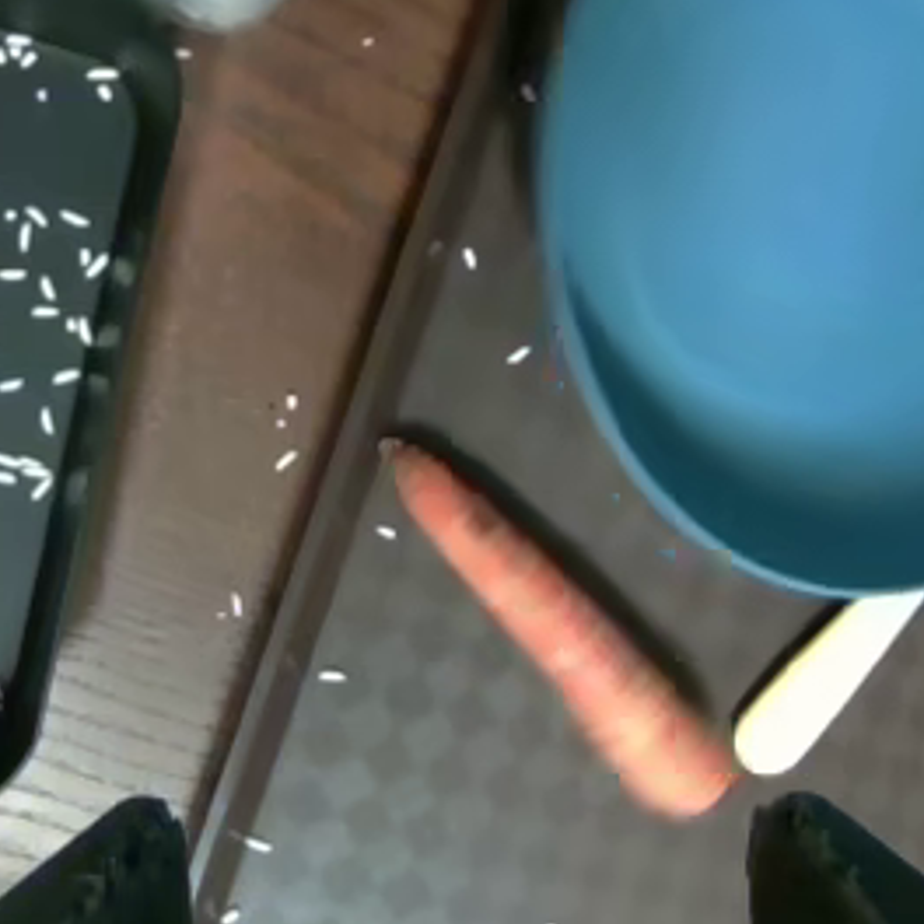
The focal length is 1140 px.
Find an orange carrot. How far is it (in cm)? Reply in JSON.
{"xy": [673, 764], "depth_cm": 32.1}
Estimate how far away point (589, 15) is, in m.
0.274
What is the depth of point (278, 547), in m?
0.298
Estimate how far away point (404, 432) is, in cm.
30.1
